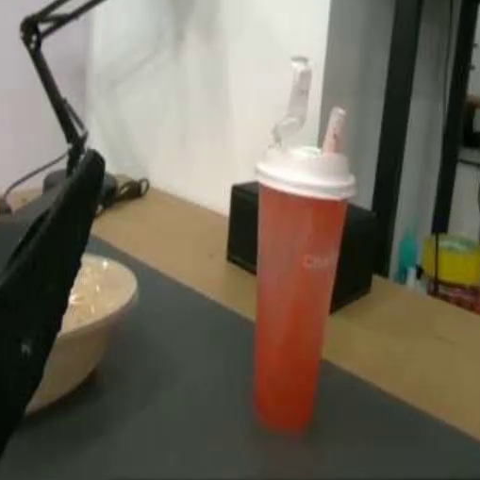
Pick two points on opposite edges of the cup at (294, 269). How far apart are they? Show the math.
Actual span ≈ 6.9 cm
Edge pixels: (256, 269), (336, 270)
Span in pixels = √((336 − 256)² + (270 − 269)²) = 80 px
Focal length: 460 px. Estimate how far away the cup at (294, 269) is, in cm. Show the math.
Depth = focal length × actual span / span in pixels = 460 × 6.9 / 80 = 39.7 cm
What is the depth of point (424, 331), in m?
0.63
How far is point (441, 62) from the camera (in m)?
1.17
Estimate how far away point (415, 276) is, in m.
0.98
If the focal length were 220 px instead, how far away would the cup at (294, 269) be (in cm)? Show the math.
Depth = focal length × actual span / span in pixels = 220 × 6.9 / 80 = 19.0 cm
